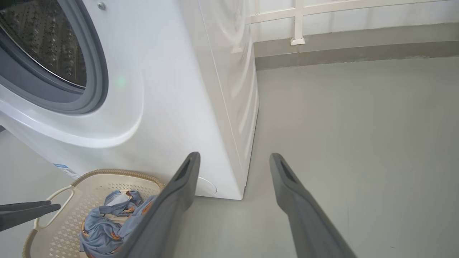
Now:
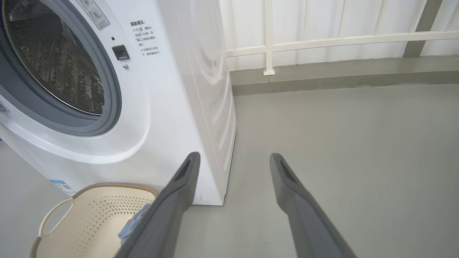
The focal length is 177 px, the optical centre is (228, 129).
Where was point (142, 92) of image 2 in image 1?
[129, 49]
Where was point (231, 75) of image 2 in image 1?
[254, 46]
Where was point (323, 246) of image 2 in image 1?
on the gripper
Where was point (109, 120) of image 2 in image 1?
[96, 95]
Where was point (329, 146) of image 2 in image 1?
[375, 130]
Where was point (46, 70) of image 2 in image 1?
[31, 36]
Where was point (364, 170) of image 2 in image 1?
[424, 162]
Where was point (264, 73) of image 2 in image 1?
[292, 42]
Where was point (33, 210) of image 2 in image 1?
[41, 193]
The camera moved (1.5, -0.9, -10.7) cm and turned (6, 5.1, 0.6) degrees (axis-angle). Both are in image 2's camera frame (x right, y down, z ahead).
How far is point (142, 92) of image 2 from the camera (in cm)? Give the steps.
In image 1: (129, 49)
Lens distortion: small
With the camera's turn undone = (129, 49) rotated by (-6, -5.1, -0.6) degrees = (111, 68)
Shift in x = 111 - 142 = -31 px
Pixels from centre = 111 - 228 = -117 px
Depth = (focal length × move right - pixels from centre × move ahead) / shift = (177 × 1.5 - (-117) × (-10.7)) / (-31) = (265.5 - 1251.9) / (-31) = -986.4 / (-31) = 31.8 cm
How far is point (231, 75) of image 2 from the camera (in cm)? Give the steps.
In image 1: (254, 46)
Lens distortion: small
With the camera's turn undone = (254, 46) rotated by (-6, -5.1, -0.6) degrees = (237, 68)
Shift in y = 68 - 75 = -7 px, too small to triangulate
Depth by eye ≈ 112.1 cm
